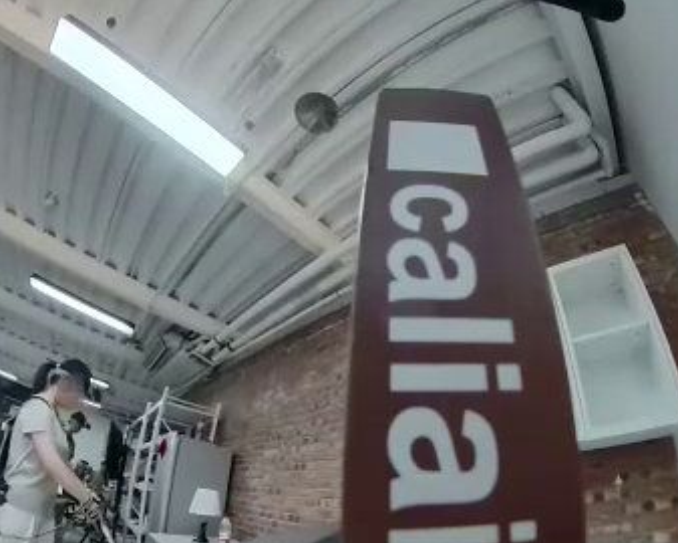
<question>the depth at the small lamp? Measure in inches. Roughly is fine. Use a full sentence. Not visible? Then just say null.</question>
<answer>Seen from the camera, the small lamp lies at a depth of 63 inches.</answer>
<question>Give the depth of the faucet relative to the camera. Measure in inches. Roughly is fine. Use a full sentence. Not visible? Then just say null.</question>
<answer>null</answer>
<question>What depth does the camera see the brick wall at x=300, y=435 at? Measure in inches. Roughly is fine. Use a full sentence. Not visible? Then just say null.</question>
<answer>In camera coordinates, the brick wall at x=300, y=435 has a depth of 77 inches.</answer>
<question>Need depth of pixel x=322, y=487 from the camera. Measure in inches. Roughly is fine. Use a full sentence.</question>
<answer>The camera sees pixel x=322, y=487 at a depth of 61 inches.</answer>
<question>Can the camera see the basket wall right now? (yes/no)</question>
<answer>no</answer>
